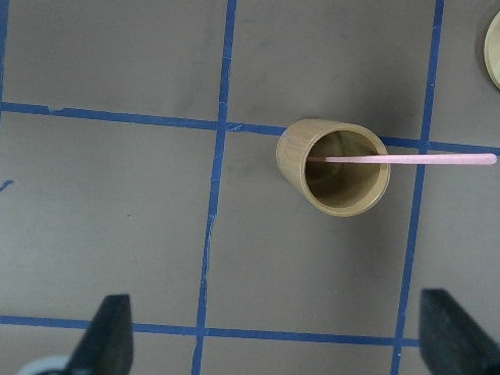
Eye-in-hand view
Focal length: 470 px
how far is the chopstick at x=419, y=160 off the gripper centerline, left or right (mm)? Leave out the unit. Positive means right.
135
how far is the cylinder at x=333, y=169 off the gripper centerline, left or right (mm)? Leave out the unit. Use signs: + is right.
95
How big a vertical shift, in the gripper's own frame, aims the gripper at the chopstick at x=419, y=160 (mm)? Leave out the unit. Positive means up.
13
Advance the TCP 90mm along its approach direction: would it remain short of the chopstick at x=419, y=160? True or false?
true
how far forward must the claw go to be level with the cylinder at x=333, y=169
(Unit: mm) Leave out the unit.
372
